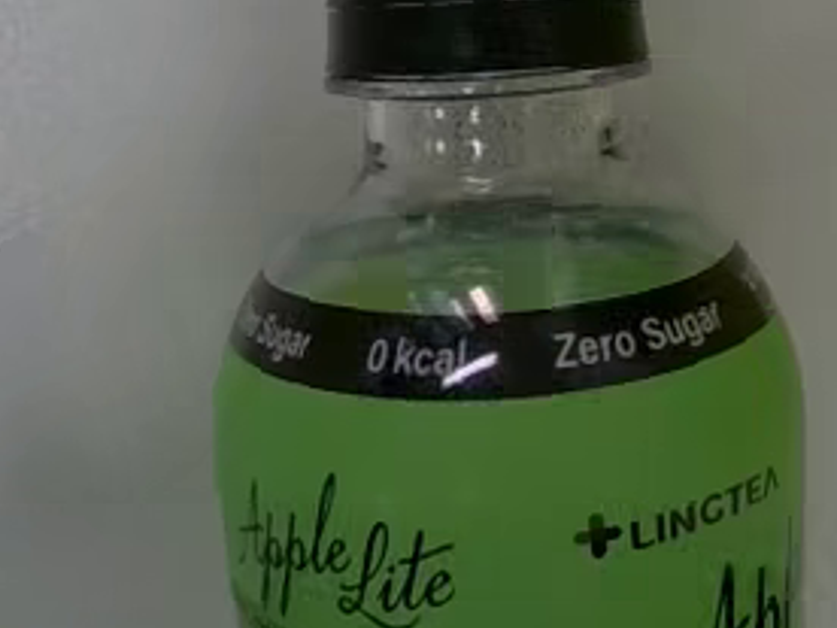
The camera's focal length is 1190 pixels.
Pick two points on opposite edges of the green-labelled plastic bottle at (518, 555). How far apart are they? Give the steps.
Actual size ≈ 5.7 cm
Edge pixels: (228, 555), (802, 555)
Size in the image = 802 - 228 = 574 px
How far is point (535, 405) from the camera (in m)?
0.101
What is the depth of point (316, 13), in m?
0.146
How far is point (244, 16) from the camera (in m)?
0.143
